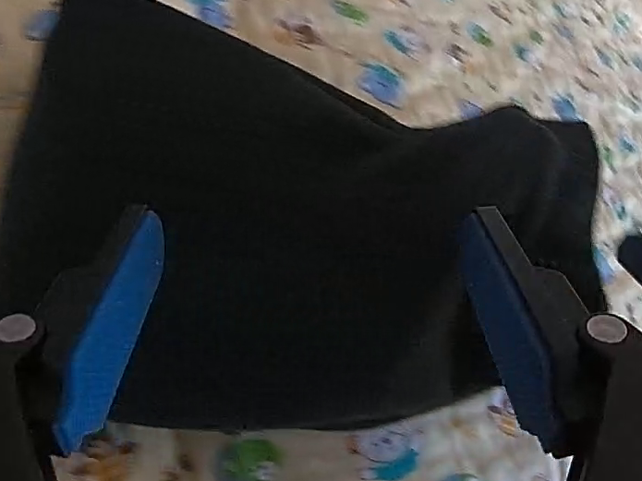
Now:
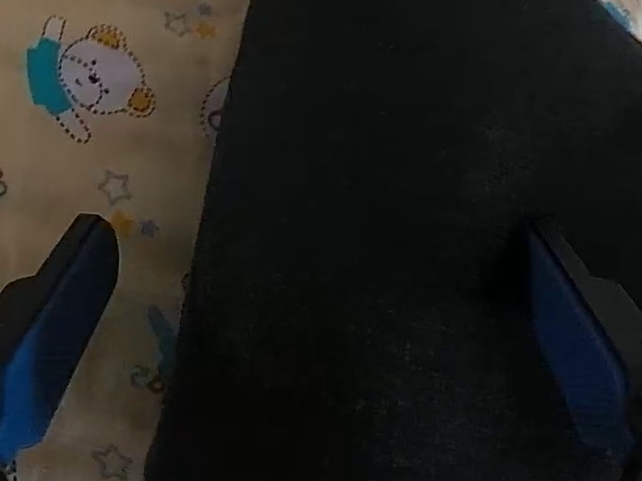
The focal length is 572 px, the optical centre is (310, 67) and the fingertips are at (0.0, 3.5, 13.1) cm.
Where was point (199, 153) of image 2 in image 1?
[1, 188]
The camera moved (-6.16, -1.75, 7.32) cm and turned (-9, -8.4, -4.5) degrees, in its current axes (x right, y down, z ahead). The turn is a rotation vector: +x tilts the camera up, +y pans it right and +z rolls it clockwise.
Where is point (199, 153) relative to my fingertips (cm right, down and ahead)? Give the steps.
In image 1: (1, 188)
Lens distortion: too large to triangulate
Depth ~ 14.7 cm
Right of the camera = (x - centre x) * depth / focal length = (199 - 310) * 14.7 / 572 = -2.9 cm
Down from the camera = (y - centre y) * depth / focal length = (153 - 67) * 14.7 / 572 = 2.2 cm
From the fingertips = (right, down, depth) - fingertips = (-2.9, 2.2, 14.7) - (0.0, 3.5, 13.1) = (-2.9, -1.3, 1.6) cm
Is that point where the fingertips would close? no
